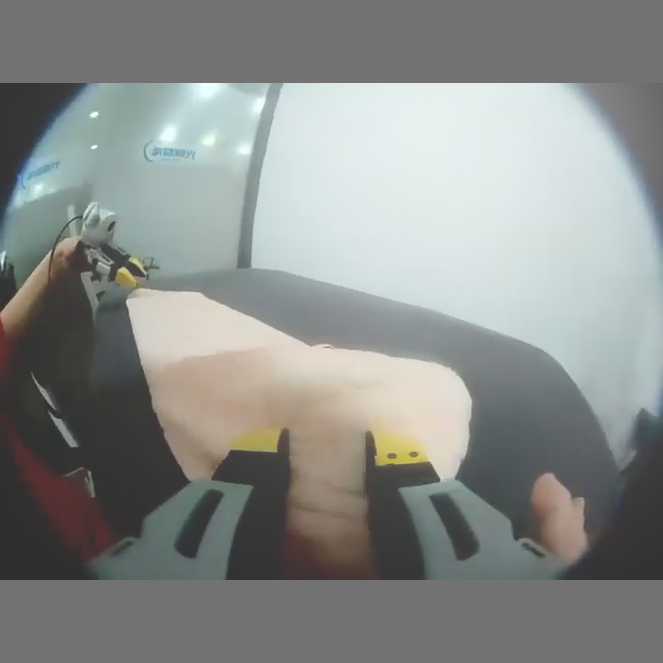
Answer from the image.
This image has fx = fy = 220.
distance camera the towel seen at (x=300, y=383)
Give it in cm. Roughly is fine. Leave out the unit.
14
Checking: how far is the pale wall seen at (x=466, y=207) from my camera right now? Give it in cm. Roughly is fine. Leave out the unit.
44
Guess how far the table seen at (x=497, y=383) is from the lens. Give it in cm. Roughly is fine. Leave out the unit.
22
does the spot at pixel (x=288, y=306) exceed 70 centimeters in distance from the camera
No
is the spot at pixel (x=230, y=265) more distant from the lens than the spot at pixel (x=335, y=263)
Yes
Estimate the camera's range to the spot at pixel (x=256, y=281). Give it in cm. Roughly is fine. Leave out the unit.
62
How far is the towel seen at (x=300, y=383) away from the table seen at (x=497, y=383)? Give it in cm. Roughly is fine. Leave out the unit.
25
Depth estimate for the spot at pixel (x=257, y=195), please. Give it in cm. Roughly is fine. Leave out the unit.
86
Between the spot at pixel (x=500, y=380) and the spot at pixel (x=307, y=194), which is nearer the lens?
spot at pixel (x=500, y=380)
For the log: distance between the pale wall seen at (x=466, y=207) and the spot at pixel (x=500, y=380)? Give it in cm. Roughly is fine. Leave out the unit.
47
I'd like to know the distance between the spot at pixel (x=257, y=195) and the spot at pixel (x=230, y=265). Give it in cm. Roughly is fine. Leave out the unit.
37
